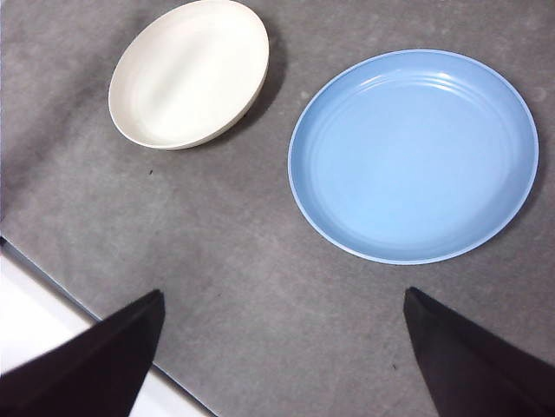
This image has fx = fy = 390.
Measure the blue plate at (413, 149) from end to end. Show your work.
Physical span: about 19.9 cm
Endpoints: (289, 156), (538, 156)
Span in pixels = 538 - 289 = 249 px
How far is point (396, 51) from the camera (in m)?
0.40
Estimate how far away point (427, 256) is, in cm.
30.2
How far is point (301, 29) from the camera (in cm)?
44.7
